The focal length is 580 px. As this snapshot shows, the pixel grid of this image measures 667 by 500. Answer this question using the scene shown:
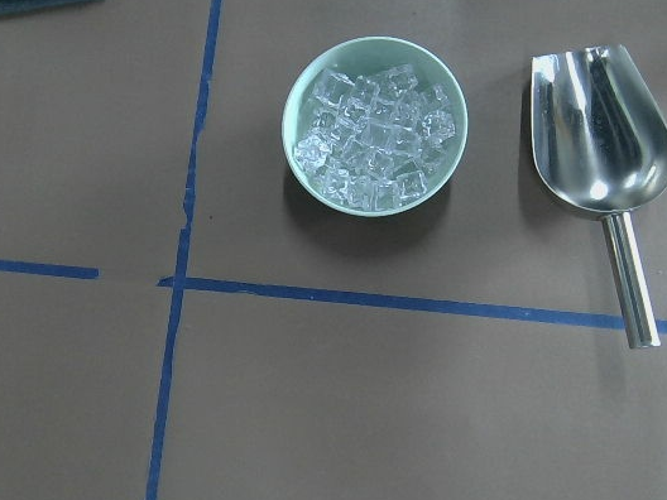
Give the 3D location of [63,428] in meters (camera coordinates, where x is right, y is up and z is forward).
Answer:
(-0.226, -0.150, 0.484)

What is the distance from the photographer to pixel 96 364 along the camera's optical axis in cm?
48.8

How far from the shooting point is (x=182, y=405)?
0.476m

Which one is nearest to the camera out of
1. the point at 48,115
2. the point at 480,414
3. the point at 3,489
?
the point at 480,414

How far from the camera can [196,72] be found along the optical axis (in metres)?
0.512

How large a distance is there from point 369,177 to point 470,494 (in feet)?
0.834

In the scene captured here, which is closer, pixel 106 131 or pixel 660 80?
pixel 660 80

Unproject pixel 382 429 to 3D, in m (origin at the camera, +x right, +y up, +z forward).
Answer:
(0.038, -0.142, 0.456)

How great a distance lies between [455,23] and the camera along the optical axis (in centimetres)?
49.2

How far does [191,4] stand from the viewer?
1.708 ft

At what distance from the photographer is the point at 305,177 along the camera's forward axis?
0.443 metres

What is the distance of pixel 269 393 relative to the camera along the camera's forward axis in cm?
46.9

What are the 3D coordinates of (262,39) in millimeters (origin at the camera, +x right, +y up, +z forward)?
(-62, 182, 509)

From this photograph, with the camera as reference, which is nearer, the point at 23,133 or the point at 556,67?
the point at 556,67

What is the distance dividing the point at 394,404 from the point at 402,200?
0.527 feet

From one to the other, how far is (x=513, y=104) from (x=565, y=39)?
0.068 m

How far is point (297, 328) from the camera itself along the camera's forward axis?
0.474 meters

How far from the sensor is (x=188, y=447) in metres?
0.471

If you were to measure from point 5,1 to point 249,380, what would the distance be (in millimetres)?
408

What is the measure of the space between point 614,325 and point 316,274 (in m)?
0.234

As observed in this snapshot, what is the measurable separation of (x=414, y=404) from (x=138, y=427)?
227mm

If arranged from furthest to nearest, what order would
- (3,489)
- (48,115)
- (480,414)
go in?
(48,115) > (3,489) > (480,414)
